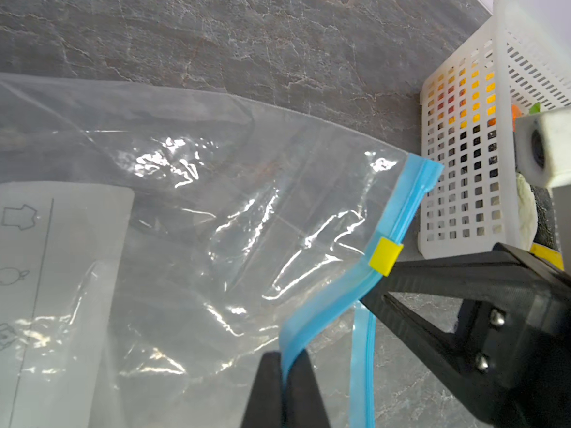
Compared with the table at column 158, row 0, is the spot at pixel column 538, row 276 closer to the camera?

yes

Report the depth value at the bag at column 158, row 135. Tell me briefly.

The camera is 20.9 centimetres from the bag at column 158, row 135.

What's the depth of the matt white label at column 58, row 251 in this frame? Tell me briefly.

The camera is 17.3 centimetres from the matt white label at column 58, row 251.

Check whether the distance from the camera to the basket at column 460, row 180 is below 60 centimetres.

yes

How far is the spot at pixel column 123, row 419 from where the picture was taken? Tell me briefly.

Roughly 18.8 centimetres from the viewpoint.

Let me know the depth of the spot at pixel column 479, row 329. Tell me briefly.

Approximately 16.3 centimetres.

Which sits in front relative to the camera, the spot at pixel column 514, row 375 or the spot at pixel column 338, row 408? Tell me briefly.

The closer one is the spot at pixel column 514, row 375.

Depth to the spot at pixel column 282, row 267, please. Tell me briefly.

25.2 centimetres.

